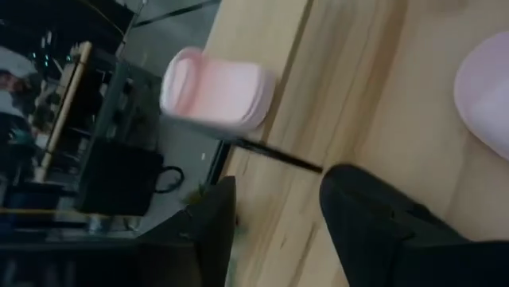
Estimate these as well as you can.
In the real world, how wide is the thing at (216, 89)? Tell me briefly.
roughly 92 mm

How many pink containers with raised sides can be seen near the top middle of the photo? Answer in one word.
One

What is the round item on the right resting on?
It is resting on a light wooden surface.

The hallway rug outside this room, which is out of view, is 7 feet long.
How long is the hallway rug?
The hallway rug is 7 feet long.

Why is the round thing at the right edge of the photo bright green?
It isn't green; the round thing at the right edge is pale pink.

